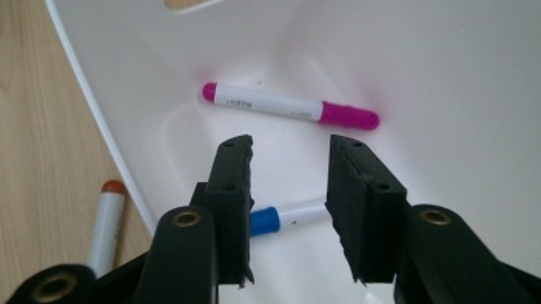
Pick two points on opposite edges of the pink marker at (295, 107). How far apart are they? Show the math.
Real span ≈ 13.9 cm
Edge pixels: (200, 91), (380, 122)
Apparent span = √((380 − 200)² + (122 − 91)²) = 183 px
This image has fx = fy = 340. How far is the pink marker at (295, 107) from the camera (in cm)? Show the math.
Depth = focal length × real span / apparent span = 340 × 13.9 / 183 = 25.8 cm
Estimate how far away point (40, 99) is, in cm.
23.8
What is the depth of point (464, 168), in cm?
21.8
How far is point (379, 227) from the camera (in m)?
0.075
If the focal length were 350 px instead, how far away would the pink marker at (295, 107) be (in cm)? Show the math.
Depth = focal length × real span / apparent span = 350 × 13.9 / 183 = 26.6 cm
